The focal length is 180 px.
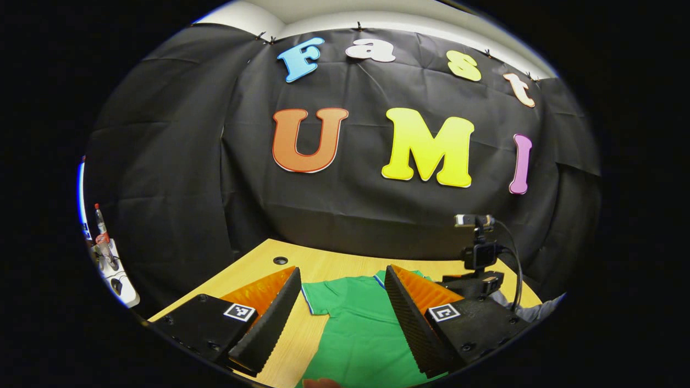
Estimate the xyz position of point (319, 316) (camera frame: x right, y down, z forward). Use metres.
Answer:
(-0.057, 0.309, 0.298)

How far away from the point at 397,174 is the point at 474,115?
431mm

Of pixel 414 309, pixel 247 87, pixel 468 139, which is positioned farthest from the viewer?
pixel 247 87

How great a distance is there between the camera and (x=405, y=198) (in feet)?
1.891

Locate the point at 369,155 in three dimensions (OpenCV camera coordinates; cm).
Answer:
(8.4, -15.1, 58.3)

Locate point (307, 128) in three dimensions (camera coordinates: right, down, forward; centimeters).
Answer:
(-14.5, -28.4, 62.0)

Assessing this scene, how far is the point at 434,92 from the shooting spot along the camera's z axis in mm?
522

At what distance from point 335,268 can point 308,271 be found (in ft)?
0.290

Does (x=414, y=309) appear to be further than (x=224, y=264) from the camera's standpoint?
No

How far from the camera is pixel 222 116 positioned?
0.576 meters

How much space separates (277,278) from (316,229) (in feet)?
1.770

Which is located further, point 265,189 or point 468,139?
point 265,189

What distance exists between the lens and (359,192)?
0.600 m

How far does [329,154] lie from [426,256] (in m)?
0.567

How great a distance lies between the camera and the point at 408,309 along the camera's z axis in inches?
3.00

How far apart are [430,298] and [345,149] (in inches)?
22.61

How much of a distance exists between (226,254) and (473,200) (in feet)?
3.466

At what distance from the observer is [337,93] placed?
1.928 feet

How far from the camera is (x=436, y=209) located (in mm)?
553

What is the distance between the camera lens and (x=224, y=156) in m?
0.610

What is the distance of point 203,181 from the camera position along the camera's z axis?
548 mm

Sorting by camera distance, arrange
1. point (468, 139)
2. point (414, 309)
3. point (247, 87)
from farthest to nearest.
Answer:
1. point (247, 87)
2. point (468, 139)
3. point (414, 309)

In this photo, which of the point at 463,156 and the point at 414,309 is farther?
the point at 463,156
